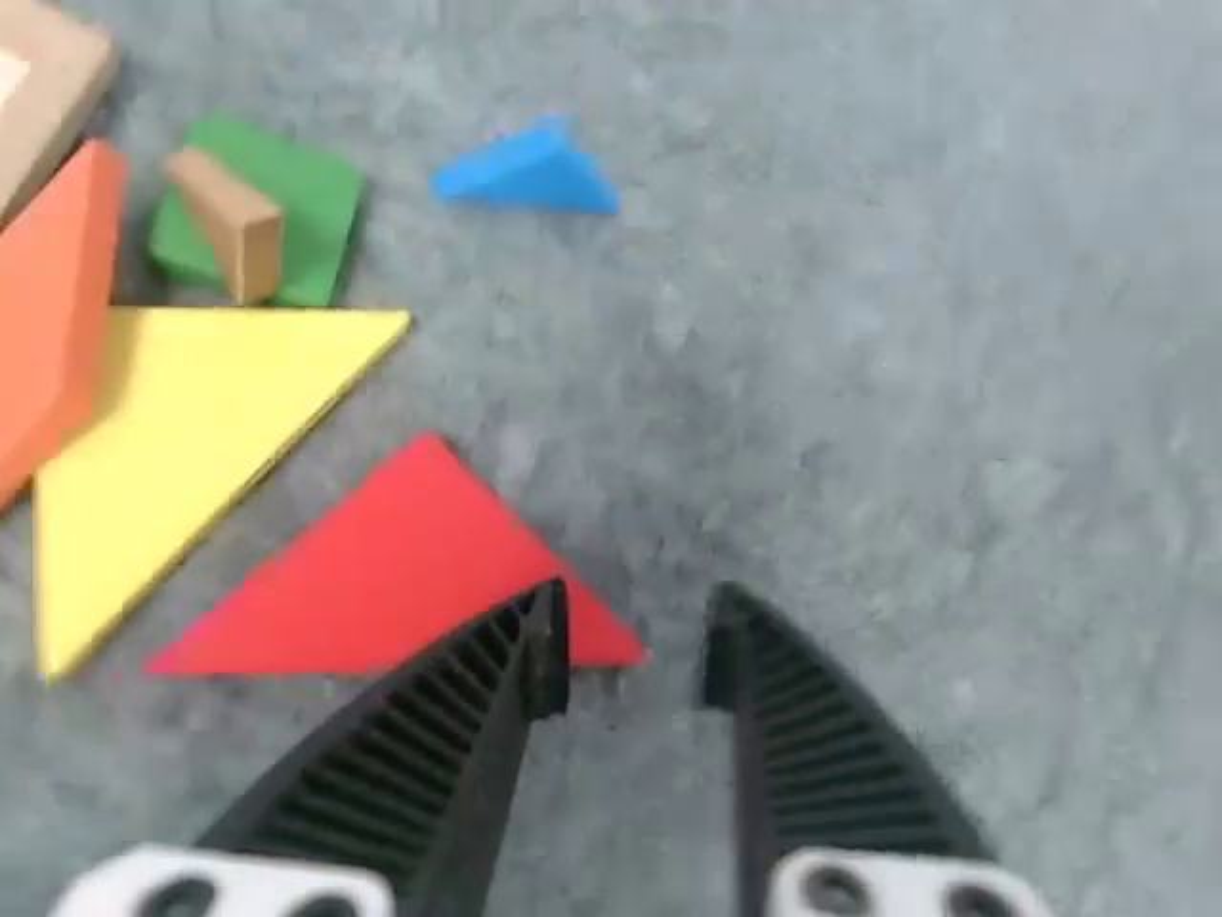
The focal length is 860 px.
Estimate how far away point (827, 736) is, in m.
0.095
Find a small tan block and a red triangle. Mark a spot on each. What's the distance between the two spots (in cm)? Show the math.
Small tan block: at (226, 218), depth ≈ 16.1 cm
Red triangle: at (403, 575), depth ≈ 17.4 cm
Offset across the image ≈ 7.4 cm
Depth offset = 17.4 − 16.1 = 1.3 cm
Distance = √(offset across the image² + depth offset²) = √(7.4² + 1.3²) = 7.5 cm
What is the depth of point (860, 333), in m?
0.245
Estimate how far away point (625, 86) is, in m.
0.235
